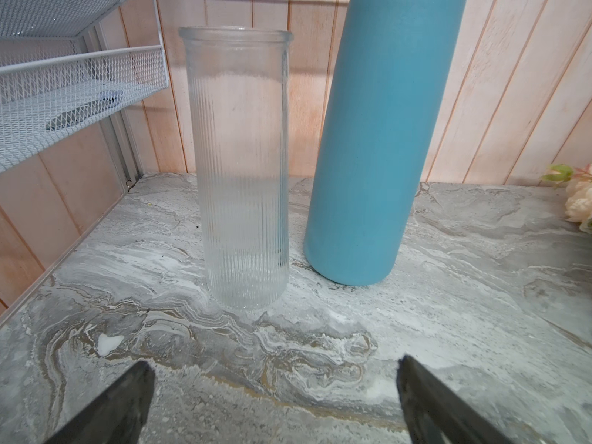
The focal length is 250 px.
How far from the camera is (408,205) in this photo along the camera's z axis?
0.230 metres

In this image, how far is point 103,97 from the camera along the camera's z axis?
25.4cm

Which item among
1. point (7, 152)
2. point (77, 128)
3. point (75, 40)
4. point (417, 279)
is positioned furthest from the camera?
point (75, 40)

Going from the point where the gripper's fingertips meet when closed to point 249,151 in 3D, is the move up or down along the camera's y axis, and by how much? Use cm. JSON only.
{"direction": "up", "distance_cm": 9.6}

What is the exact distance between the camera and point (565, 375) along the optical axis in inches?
8.46

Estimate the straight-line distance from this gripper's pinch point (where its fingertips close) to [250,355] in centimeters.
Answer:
12.1

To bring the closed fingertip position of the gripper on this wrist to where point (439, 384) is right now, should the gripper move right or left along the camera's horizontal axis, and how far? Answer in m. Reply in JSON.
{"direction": "right", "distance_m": 0.053}

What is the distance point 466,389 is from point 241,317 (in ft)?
0.607

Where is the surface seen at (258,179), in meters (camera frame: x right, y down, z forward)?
(-0.028, -0.028, 0.174)

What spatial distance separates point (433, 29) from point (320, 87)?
280mm

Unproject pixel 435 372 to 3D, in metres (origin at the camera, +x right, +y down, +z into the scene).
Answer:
(0.109, 0.112, 0.205)

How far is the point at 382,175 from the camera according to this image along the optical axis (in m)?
0.203

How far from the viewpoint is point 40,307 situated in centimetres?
21.2

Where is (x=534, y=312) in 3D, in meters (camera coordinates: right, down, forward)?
(0.228, 0.082, 0.261)

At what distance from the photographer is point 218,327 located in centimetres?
21.5

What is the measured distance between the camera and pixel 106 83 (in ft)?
0.875

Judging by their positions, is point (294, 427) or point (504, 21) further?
point (504, 21)

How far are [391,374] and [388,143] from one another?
6.53 inches

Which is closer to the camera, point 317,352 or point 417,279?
point 317,352

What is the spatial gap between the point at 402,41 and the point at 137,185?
40.3 cm

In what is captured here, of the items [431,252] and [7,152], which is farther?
[431,252]

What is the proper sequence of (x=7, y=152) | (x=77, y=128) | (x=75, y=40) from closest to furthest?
(x=7, y=152) < (x=77, y=128) < (x=75, y=40)

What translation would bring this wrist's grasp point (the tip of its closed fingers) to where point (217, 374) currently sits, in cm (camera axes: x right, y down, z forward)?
(-5.2, 5.7, 9.3)

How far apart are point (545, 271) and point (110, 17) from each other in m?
0.643

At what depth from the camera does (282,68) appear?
149 millimetres

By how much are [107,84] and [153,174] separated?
0.176m

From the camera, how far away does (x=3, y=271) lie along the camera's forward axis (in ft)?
0.808
